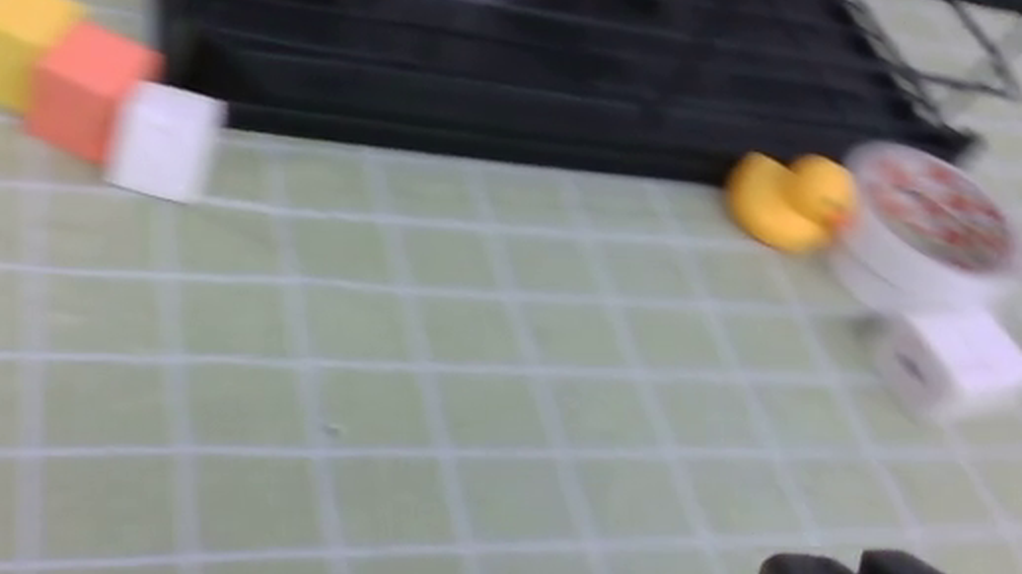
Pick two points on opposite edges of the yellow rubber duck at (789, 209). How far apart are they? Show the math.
Physical span ≈ 4.0 cm
Edge pixels: (787, 251), (792, 167)
Apparent span = √((792 − 787)² + (251 − 167)²) = 84 px
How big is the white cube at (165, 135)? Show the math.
Physical span ≈ 4.3 cm
Edge pixels: (150, 193), (179, 88)
Apparent span = √((179 − 150)² + (193 − 88)²) = 109 px
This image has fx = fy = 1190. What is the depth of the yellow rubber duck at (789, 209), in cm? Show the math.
Distance = focal length × physical span / apparent span = 1190 × 4.0 / 84 = 56.7 cm
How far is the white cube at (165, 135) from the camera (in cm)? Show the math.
Distance = focal length × physical span / apparent span = 1190 × 4.3 / 109 = 46.9 cm
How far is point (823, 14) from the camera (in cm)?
72.2
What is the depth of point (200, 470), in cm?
39.5
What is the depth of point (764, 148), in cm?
58.3
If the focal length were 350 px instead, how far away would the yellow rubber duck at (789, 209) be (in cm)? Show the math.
Distance = focal length × physical span / apparent span = 350 × 4.0 / 84 = 16.7 cm
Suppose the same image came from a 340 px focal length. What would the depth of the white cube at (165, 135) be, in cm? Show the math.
Distance = focal length × physical span / apparent span = 340 × 4.3 / 109 = 13.4 cm
